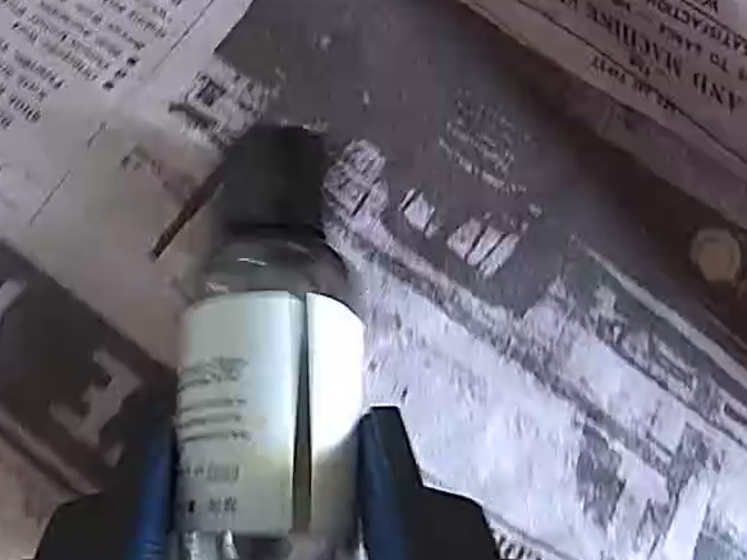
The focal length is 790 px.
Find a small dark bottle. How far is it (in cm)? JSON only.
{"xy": [270, 396], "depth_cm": 10.4}
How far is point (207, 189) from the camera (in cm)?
13.9
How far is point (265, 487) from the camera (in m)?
0.099
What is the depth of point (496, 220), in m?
0.144
